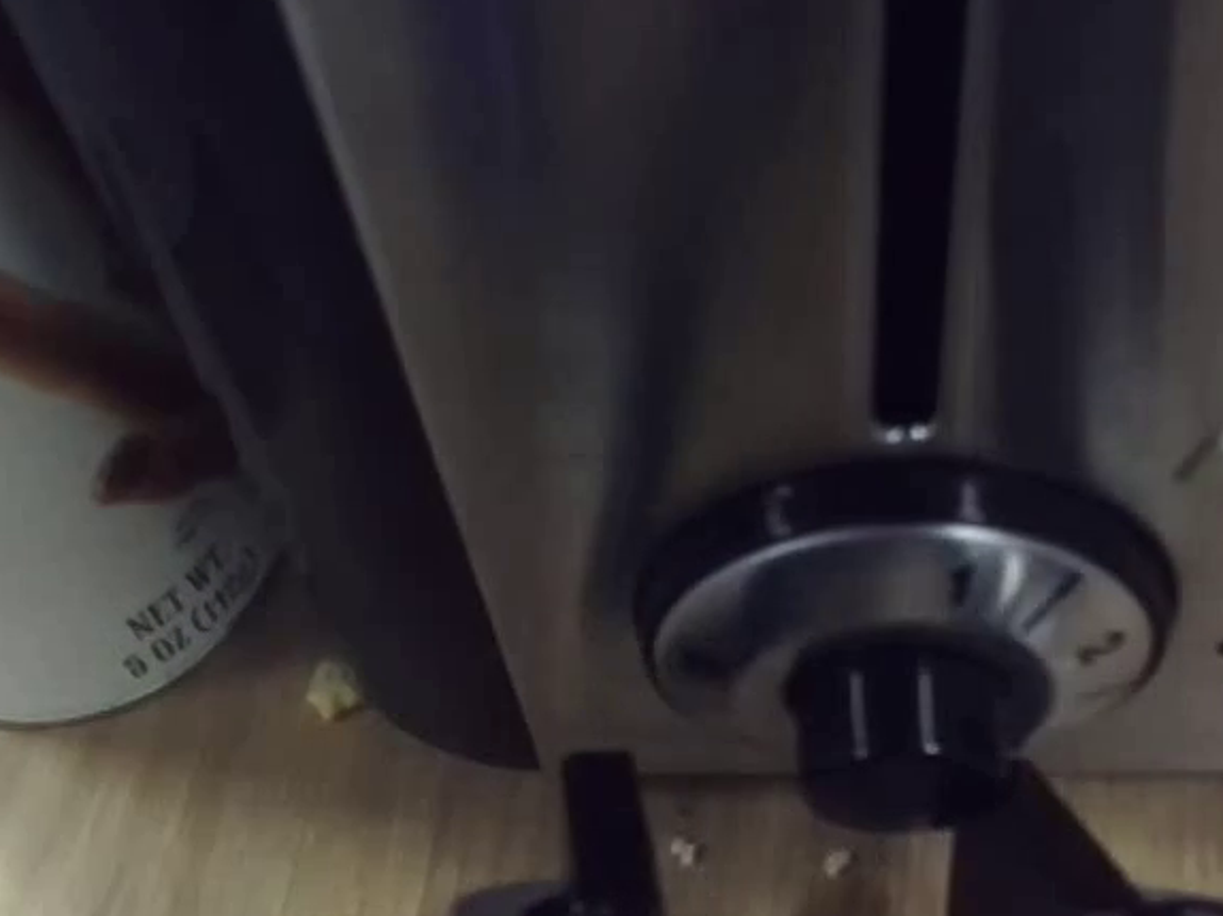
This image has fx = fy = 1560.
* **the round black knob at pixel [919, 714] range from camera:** 14 cm
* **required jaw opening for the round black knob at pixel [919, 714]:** 2 cm
